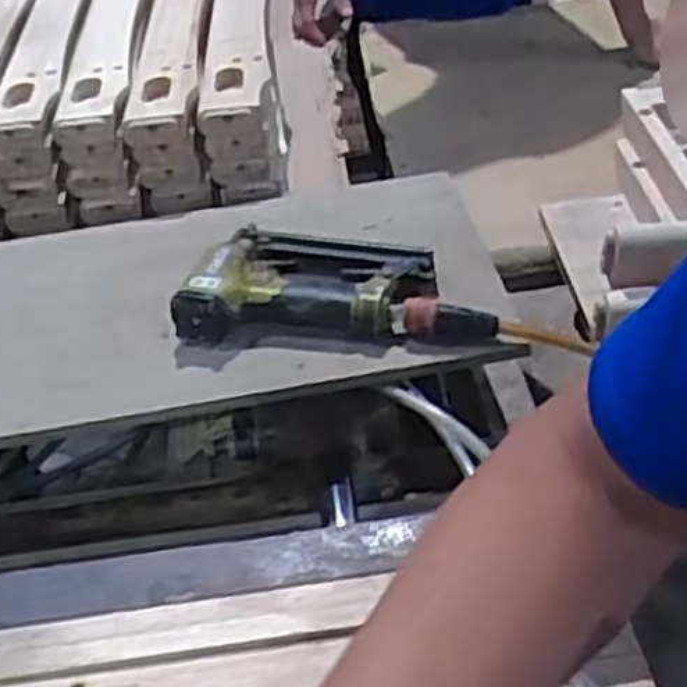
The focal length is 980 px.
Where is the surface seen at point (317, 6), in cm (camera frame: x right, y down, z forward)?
(-4.0, -52.2, 149.3)

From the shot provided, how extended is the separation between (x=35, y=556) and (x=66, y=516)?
0.040 metres

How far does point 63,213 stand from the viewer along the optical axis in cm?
100.5

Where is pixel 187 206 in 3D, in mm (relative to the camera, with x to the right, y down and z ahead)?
(-161, -141, 999)

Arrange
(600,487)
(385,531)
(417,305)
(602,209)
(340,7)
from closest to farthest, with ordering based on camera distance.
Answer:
(600,487) < (385,531) < (417,305) < (602,209) < (340,7)

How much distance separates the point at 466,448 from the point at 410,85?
75.4 cm

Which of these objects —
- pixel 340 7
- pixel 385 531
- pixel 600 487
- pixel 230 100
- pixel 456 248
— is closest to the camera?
pixel 600 487

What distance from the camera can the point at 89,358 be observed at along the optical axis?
81.7cm

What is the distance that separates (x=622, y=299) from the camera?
85.7cm

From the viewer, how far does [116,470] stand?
0.885 m

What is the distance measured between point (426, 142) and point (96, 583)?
0.755m

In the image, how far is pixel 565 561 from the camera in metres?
0.395

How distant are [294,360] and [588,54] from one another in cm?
80.5

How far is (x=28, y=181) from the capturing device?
0.985m

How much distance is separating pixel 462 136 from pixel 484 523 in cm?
91.9

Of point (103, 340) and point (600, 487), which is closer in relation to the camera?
point (600, 487)

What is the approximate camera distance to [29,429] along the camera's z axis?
2.445 ft

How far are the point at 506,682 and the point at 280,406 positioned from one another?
0.413 metres

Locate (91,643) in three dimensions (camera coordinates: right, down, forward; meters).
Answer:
(-0.167, 0.198, 0.658)

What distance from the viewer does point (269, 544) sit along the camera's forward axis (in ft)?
2.299

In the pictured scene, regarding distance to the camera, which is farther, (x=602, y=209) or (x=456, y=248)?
(x=602, y=209)

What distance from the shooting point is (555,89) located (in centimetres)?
131.0

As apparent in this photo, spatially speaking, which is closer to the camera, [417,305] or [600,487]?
[600,487]
